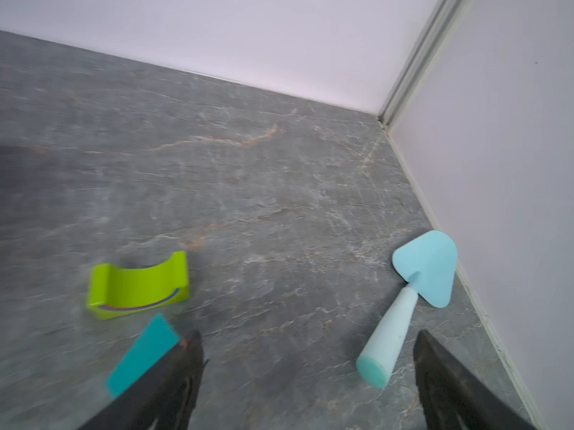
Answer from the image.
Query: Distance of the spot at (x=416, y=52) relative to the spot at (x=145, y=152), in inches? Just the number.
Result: 19.2
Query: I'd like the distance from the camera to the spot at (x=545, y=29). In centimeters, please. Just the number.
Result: 26.8
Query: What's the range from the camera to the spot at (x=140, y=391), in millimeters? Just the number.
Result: 71
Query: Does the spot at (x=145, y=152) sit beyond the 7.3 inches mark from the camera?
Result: Yes
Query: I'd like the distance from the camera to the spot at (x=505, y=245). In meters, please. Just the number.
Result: 0.285
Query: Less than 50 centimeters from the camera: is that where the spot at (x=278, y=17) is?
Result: Yes
